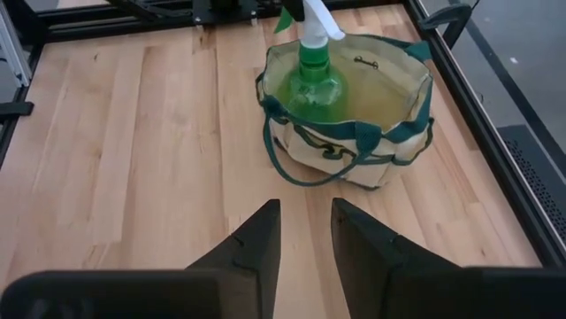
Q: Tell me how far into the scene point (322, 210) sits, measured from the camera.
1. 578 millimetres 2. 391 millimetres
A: 2.
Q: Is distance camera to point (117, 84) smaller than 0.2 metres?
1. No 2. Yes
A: 1.
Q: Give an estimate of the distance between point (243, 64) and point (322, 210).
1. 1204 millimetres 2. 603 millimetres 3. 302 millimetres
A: 3.
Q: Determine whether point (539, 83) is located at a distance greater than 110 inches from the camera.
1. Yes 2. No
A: 2.
